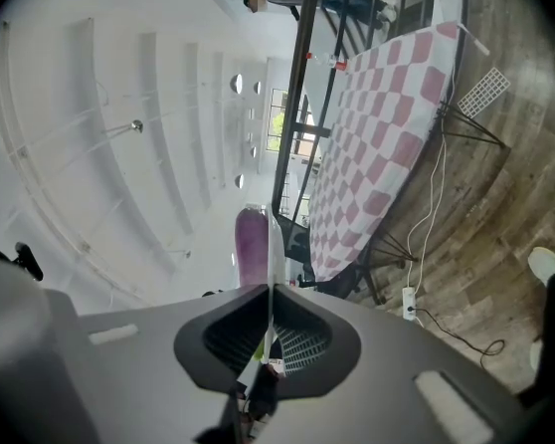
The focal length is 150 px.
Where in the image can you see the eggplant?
[251,245]

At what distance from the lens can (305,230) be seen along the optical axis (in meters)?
1.273

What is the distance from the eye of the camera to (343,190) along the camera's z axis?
0.621 m

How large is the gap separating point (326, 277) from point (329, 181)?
52.5 cm

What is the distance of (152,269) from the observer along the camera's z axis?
3.067 metres

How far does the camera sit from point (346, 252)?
0.613m

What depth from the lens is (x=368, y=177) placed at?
0.441 metres

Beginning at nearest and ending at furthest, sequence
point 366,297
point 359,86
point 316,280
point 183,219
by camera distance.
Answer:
point 359,86, point 316,280, point 366,297, point 183,219

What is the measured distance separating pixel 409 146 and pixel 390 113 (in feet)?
0.397

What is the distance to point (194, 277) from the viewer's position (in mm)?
4033

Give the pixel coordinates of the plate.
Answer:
(271, 247)

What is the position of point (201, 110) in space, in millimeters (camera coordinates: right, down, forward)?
(-2237, -3278, 3507)

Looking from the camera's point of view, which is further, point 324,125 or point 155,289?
point 155,289

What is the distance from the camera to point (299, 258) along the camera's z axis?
149.6 centimetres

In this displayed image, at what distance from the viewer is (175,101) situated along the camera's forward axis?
100.31 inches

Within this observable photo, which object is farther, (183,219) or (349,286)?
(183,219)

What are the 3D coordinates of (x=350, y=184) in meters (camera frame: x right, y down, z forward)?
(0.292, -0.147, 0.559)

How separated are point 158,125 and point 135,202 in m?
1.744

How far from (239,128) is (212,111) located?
5.539 ft
